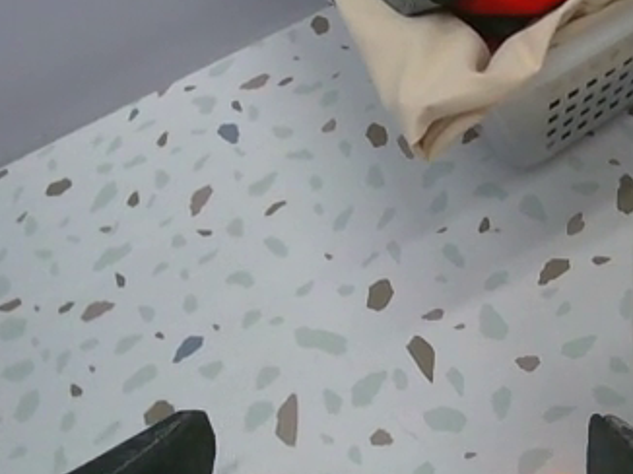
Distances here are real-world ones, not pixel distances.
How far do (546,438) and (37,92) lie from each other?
430mm

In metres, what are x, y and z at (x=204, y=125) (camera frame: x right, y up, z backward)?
(-0.071, 0.072, -0.523)

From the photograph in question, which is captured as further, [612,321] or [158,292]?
[158,292]

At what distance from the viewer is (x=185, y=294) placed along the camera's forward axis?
0.448 m

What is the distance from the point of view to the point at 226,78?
54.3cm

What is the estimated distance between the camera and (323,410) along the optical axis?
37.3 centimetres

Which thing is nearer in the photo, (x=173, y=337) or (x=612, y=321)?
(x=612, y=321)

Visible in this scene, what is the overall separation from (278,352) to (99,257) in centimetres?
14.9

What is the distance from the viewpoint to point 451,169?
42.9 centimetres

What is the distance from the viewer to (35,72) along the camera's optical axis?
56.2 centimetres

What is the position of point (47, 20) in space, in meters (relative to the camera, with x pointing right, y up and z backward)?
(-0.171, 0.139, -0.536)

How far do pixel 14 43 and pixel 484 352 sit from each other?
37.7 cm

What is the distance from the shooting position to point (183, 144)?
521 millimetres

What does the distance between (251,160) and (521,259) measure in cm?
19.0

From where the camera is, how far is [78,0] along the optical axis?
1.741 feet

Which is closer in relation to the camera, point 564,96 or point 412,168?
point 564,96

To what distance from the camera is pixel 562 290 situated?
1.184ft

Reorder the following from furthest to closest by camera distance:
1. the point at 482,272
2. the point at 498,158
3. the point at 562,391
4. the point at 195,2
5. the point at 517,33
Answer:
1. the point at 195,2
2. the point at 498,158
3. the point at 482,272
4. the point at 562,391
5. the point at 517,33

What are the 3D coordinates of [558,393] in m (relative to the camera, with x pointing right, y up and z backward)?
(0.111, -0.072, -0.332)

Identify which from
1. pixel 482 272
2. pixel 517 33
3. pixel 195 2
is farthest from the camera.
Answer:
pixel 195 2

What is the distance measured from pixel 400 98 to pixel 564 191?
137 mm

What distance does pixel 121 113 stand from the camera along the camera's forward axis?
56.1 centimetres
